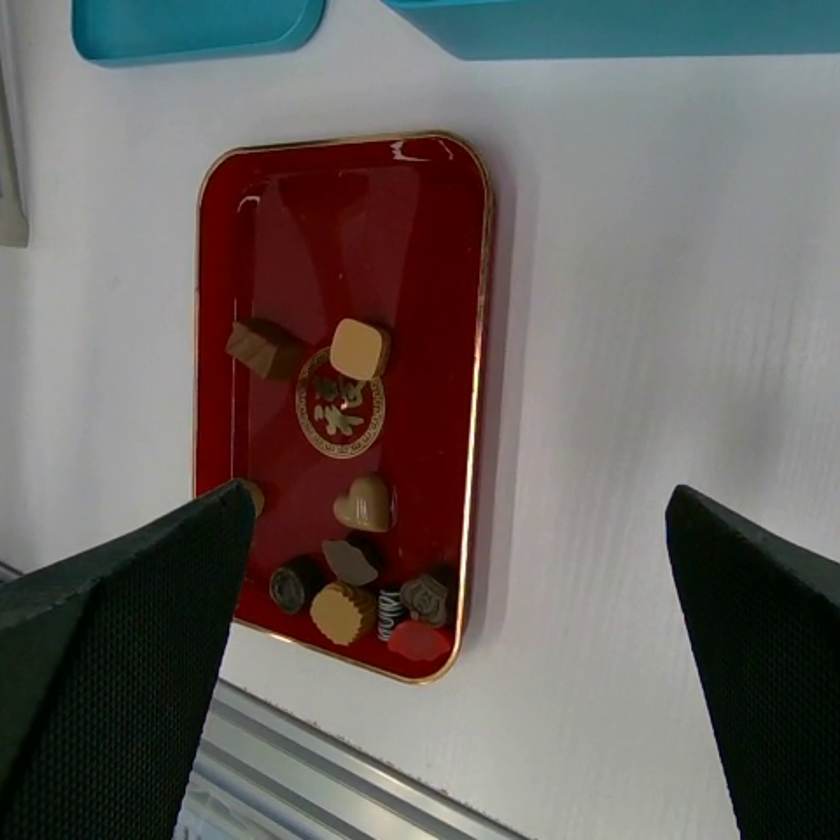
is the teal rounded-square plastic box at <469, 27> down or up from the tray at <368, 228> in the frame
up
If the robot moves its gripper to the right, does the gripper move toward the tray at <368, 228>? Yes or no?
No
